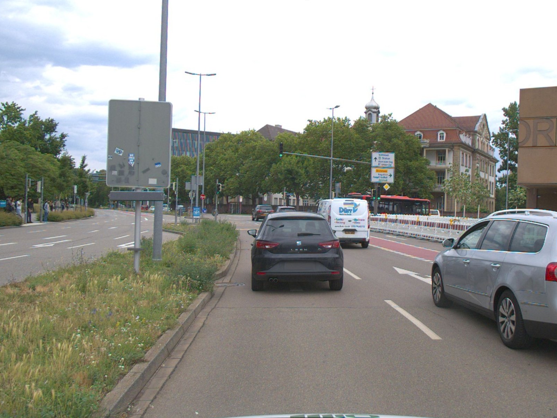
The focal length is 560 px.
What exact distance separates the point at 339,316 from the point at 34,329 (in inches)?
154

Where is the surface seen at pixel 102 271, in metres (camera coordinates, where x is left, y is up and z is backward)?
(3.33, -1.12, -10.83)

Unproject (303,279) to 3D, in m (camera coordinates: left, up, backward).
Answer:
(-0.42, -1.14, -9.53)

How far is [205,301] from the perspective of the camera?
876cm

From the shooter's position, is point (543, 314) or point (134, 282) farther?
point (134, 282)

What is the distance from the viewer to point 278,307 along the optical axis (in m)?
8.89

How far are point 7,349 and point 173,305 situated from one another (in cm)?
278

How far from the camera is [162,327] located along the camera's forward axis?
620cm

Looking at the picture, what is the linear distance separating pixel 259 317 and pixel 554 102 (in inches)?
992

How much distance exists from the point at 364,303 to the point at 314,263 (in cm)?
108

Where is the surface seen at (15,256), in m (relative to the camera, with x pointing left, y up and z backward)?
(7.46, -1.29, -16.35)

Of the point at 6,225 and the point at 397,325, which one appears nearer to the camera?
the point at 397,325

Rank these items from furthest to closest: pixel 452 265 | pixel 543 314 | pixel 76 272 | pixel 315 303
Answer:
pixel 76 272 → pixel 315 303 → pixel 452 265 → pixel 543 314

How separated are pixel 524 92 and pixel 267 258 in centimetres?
2365

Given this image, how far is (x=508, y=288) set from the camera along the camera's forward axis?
20.6ft

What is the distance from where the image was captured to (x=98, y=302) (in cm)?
746

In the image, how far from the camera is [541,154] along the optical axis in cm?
2790

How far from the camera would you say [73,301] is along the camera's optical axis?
7391 millimetres

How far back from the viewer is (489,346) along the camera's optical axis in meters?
6.16

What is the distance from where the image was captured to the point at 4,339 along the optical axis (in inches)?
217

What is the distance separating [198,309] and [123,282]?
1.59 metres

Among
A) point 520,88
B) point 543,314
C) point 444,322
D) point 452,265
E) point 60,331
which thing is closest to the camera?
point 543,314

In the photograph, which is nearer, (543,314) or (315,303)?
(543,314)
